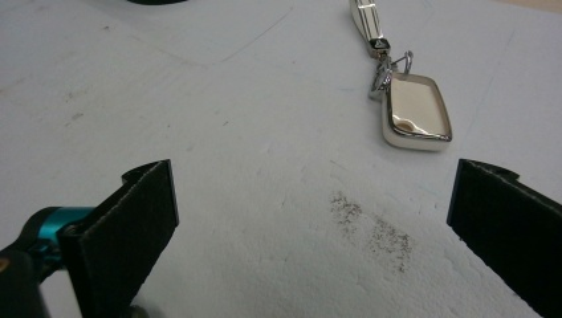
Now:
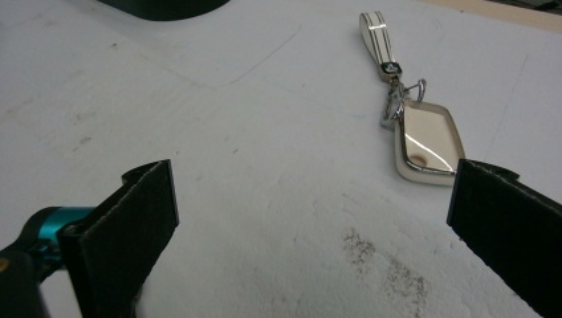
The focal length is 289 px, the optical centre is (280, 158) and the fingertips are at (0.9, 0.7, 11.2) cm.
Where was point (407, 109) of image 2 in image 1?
[394, 81]
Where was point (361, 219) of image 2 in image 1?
[348, 183]
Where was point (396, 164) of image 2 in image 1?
[383, 132]
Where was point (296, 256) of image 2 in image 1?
[284, 218]
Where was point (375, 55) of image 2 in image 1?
[364, 32]
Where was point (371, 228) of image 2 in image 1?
[358, 191]
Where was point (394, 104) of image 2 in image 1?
[382, 77]
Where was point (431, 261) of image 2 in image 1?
[416, 220]
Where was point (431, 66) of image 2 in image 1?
[418, 42]
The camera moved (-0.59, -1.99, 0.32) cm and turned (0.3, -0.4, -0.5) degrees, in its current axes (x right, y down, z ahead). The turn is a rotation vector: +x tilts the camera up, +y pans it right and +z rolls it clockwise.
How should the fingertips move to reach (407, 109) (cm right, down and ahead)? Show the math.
Same point in image 1: (394, 81)
Lens distortion: small
Without the rotation = (394, 81) rotated by (-0.3, 0.4, 0.5) degrees = (397, 83)
Parallax in y = 83 - 109 = -26 px
Pixels from centre = 83 - 158 = -75 px
Depth = (focal length * move down - pixels from centre * move ahead) / parallax = (289 * (-1.99) - (-75) * 0.32) / (-26) = (-575.11 - (-24)) / (-26) = -551.11 / (-26) = 21.2 cm
Right of the camera = (x - centre x) * depth / focal length = (407 - 280) * 21.2 / 289 = 9.3 cm
Down from the camera = (y - centre y) * depth / focal length = (109 - 158) * 21.2 / 289 = -3.6 cm
From the fingertips = (right, down, depth) - fingertips = (9.3, -3.6, 21.2) - (0.9, 0.7, 11.2) = (8.4, -4.3, 10.0) cm
Between the fingers? no
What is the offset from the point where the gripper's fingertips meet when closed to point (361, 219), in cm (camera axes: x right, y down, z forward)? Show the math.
Same point in image 1: (348, 183)
Lens distortion: small
Without the rotation = (348, 183) rotated by (-0.3, 0.4, 0.5) degrees = (350, 185)
Parallax in y = 185 - 219 = -34 px
Pixels from centre = 185 - 158 = 27 px
Depth = (focal length * move down - pixels from centre * move ahead) / parallax = (289 * (-1.99) - 27 * 0.32) / (-34) = (-575.11 - 8.64) / (-34) = -583.75 / (-34) = 17.2 cm
Right of the camera = (x - centre x) * depth / focal length = (361 - 280) * 17.2 / 289 = 4.8 cm
Down from the camera = (y - centre y) * depth / focal length = (219 - 158) * 17.2 / 289 = 3.6 cm
From the fingertips = (right, down, depth) - fingertips = (4.8, 3.6, 17.2) - (0.9, 0.7, 11.2) = (3.9, 2.9, 6.0) cm
Between the fingers? no
